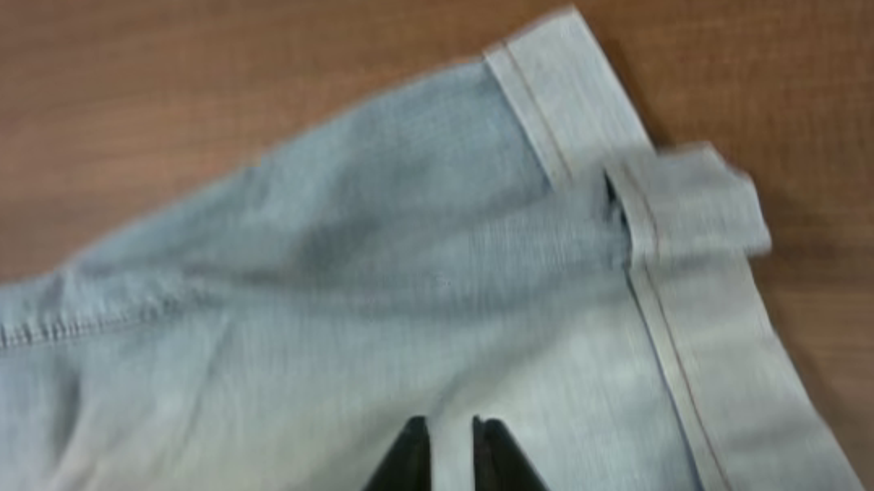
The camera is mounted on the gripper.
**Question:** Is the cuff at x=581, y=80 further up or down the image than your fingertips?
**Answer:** Up.

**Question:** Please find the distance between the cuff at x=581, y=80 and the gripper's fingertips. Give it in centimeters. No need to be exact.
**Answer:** 14 cm.

